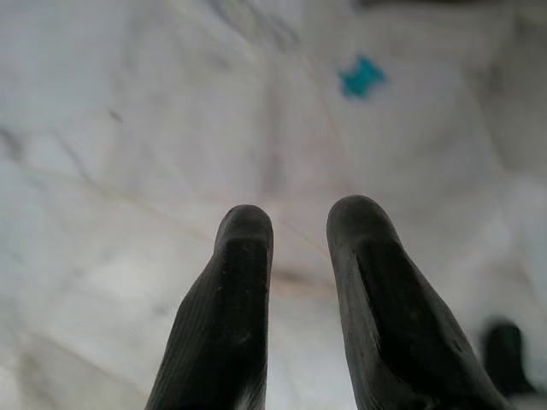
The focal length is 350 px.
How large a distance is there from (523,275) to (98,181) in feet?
2.882

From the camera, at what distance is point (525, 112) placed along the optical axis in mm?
769

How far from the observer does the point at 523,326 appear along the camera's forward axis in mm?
633

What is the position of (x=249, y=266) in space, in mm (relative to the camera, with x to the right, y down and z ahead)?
(-5, 12, 67)

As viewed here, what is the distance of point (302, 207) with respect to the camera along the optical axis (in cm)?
68.5

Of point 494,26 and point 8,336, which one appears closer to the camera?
point 8,336

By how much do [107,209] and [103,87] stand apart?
11.00 inches

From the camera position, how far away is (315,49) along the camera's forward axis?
752mm

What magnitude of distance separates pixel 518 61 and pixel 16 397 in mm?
1282

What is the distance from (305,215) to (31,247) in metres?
0.600

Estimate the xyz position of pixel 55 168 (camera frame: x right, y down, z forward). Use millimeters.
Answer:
(-490, -80, 764)

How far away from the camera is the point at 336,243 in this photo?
90mm

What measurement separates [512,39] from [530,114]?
184mm

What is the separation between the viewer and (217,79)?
0.759m

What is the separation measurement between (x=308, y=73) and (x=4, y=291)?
0.801 m

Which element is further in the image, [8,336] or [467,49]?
[467,49]

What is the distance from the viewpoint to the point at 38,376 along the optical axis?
2.240ft

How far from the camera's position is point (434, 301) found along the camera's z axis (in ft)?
0.214

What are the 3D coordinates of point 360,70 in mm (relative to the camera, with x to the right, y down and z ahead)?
(180, -290, 748)

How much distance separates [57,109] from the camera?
0.779 meters
